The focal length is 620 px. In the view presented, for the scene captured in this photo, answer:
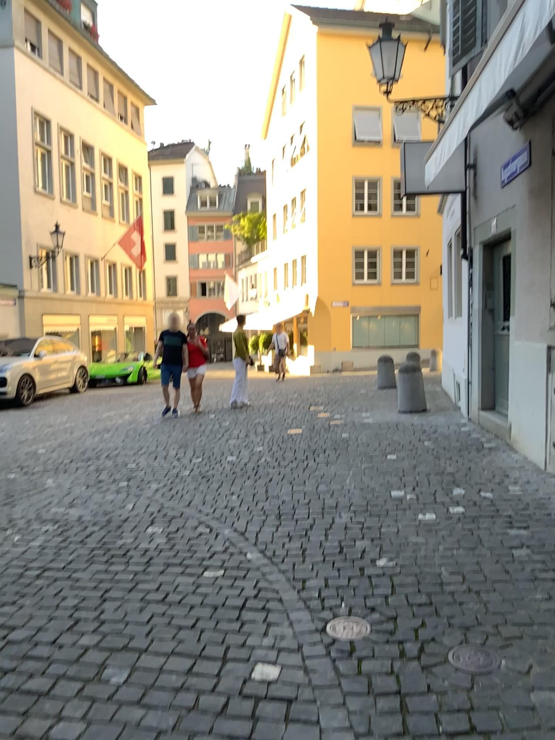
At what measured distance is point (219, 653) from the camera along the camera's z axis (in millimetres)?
2365

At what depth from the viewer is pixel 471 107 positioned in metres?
3.73

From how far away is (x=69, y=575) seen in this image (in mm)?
3098

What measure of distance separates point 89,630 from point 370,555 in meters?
1.49

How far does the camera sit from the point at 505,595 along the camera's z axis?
274 centimetres

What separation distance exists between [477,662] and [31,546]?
248 cm

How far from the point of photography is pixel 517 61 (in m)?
2.68

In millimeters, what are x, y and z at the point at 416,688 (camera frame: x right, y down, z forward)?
(481, 1121, 2119)

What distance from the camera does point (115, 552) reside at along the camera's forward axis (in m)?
3.42

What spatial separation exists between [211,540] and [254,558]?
378 millimetres

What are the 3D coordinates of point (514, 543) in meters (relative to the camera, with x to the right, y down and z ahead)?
(1.28, 0.98, 3.32)

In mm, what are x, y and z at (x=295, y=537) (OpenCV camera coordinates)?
(109, 1035, 3627)

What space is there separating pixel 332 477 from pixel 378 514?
100cm

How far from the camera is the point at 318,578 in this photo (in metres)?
3.06

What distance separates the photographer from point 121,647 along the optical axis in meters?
2.40

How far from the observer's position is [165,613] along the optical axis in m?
2.69
